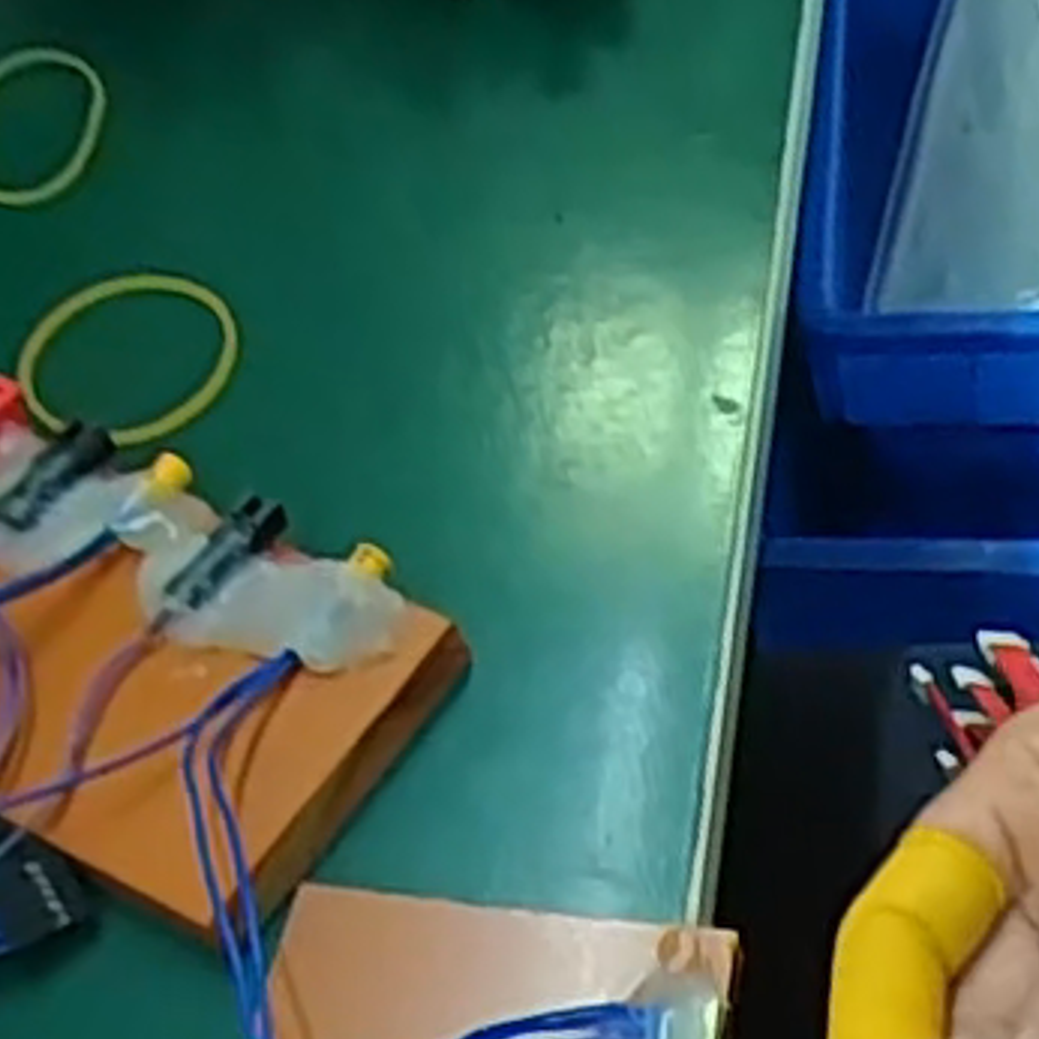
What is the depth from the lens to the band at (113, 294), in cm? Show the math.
Opposite edges: (15, 359), (239, 359)
Physical size across the view ≈ 4.8 cm
Apparent size = 239 - 15 = 224 px
Focal length ≈ 1830 px
Distance from the camera = focal length * physical size / apparent size = 1830 * 4.8 / 224 = 39.2 cm
